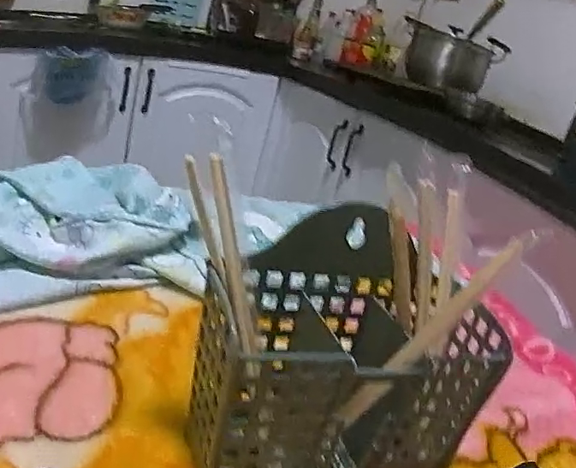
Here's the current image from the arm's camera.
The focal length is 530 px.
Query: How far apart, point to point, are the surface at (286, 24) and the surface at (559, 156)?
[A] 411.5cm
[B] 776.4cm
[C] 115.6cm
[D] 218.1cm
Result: [C]
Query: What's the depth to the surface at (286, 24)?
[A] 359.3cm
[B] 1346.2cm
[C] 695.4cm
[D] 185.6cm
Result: [D]
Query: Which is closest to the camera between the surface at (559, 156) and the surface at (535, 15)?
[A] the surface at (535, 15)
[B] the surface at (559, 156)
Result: [B]
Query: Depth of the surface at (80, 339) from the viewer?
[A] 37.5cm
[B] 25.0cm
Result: [A]
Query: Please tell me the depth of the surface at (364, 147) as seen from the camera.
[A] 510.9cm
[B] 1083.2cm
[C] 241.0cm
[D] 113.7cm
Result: [D]
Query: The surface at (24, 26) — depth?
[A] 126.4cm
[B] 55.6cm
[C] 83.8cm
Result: [A]
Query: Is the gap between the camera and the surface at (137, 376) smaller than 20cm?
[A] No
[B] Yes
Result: [A]
